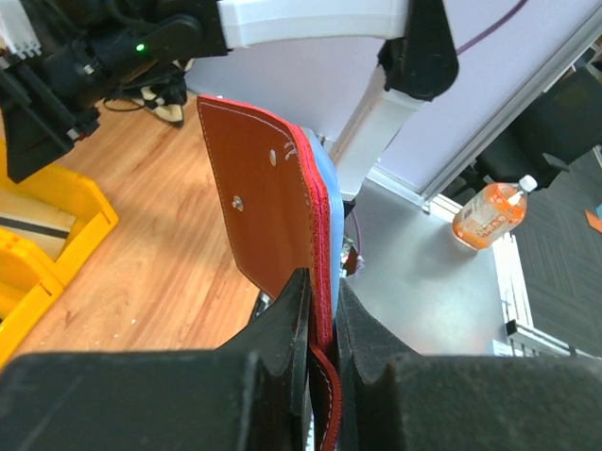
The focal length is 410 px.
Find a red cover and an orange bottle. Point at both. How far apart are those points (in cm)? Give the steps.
Red cover: at (270, 186), depth ≈ 14.9 cm
Orange bottle: at (490, 214), depth ≈ 87.5 cm
Offset in the image plane ≈ 37.4 cm
Depth offset = 87.5 - 14.9 = 72.6 cm
Total distance = √(offset in the image plane² + depth offset²) = √(37.4² + 72.6²) = 81.7 cm
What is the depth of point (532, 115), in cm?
256.2
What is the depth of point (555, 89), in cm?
253.5
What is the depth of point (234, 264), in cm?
63.1
